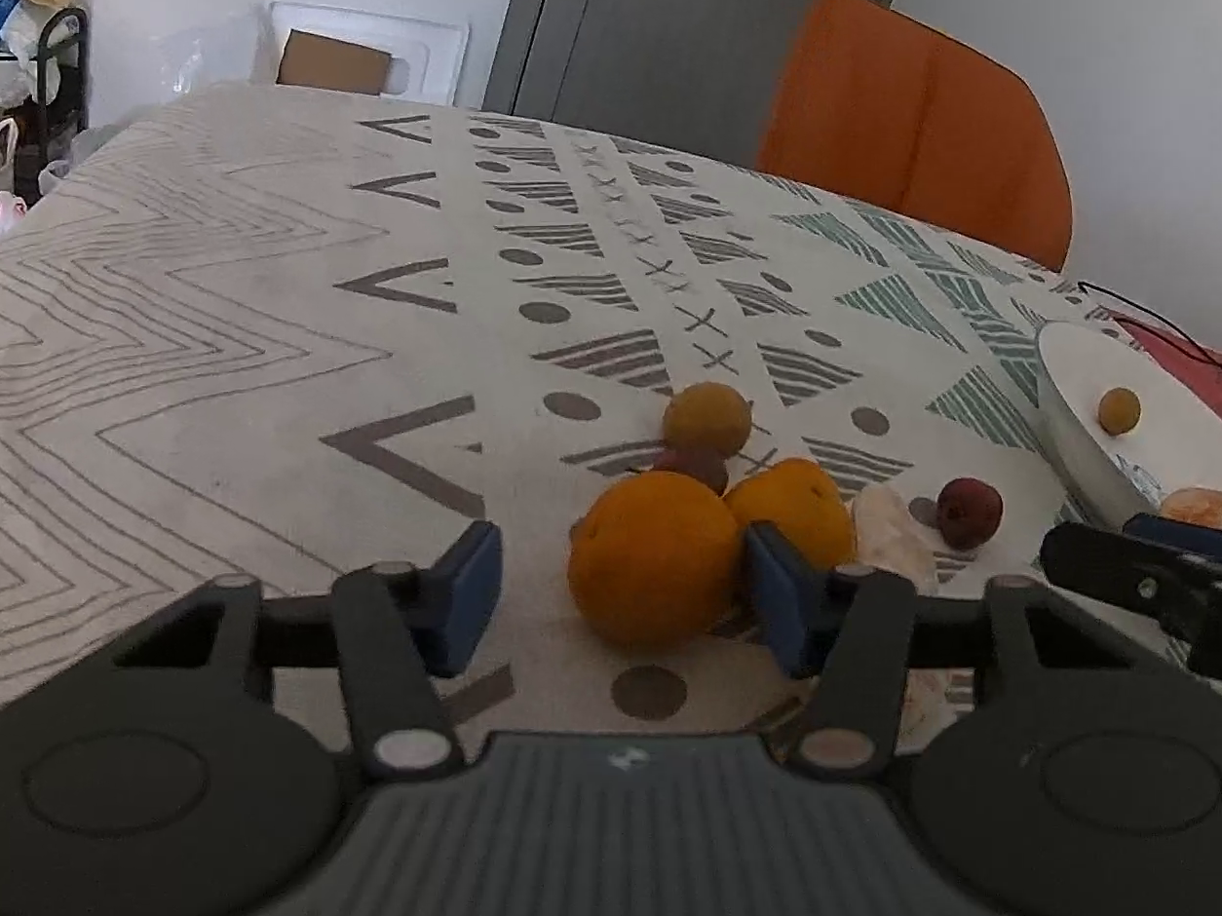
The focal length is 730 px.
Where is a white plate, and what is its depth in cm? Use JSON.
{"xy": [1182, 446], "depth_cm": 33.6}
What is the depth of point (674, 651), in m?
0.167
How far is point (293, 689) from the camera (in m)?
0.126
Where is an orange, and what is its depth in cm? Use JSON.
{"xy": [792, 495], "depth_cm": 17.7}
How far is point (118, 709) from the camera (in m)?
0.054
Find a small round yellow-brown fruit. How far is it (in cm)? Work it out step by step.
Pixel: (711, 415)
Edges: (665, 409), (751, 425)
Apparent size = sqrt((751 - 665)**2 + (425 - 409)**2) = 87 px
Real size ~ 2.7 cm
Distance from the camera = focal length * real size / apparent size = 730 * 2.7 / 87 = 22.7 cm
